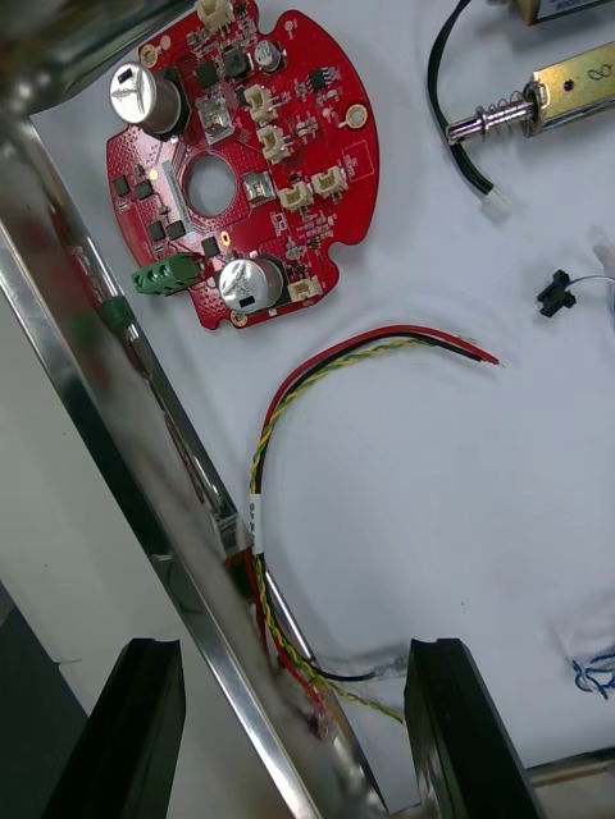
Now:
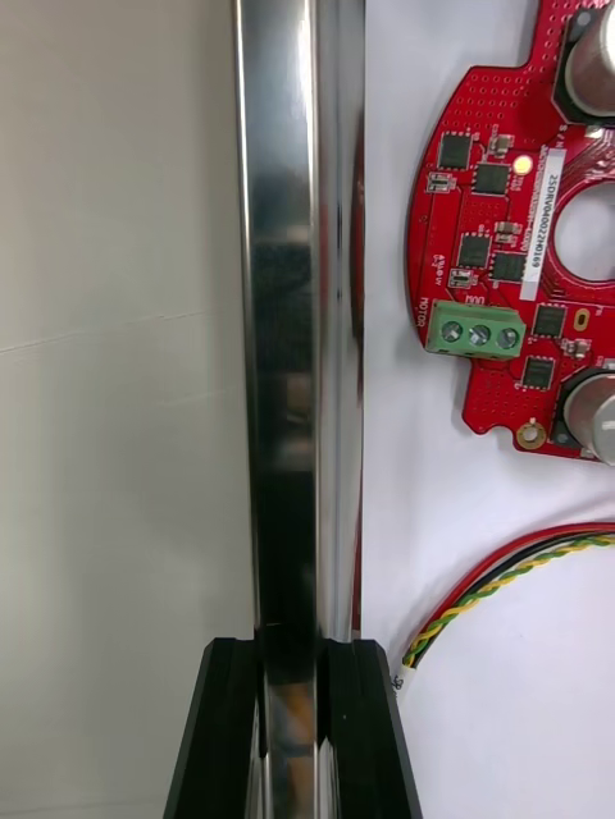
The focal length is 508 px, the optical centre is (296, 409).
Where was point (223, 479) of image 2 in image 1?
[162, 371]
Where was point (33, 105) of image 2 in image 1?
out of view
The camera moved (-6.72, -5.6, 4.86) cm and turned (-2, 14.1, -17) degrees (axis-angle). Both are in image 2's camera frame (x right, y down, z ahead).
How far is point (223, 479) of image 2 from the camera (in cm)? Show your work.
Match in image 1: (162, 371)
Lens distortion: small
Without the rotation = (162, 371) rotated by (2, -14.1, 17) degrees = (39, 287)
Shift in y = 287 - 479 = -192 px
Pixels from centre = 287 - 409 = -122 px
Depth = (focal length × move down - pixels from centre × move ahead) / shift = (508 × (-5.6) - (-122) × 4.86) / (-192) = (-2844.8 - (-592.92)) / (-192) = -2251.88 / (-192) = 11.7 cm
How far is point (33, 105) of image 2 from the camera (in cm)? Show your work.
Match in image 1: out of view, so can't triangulate
Depth by eye ≈ 9.6 cm
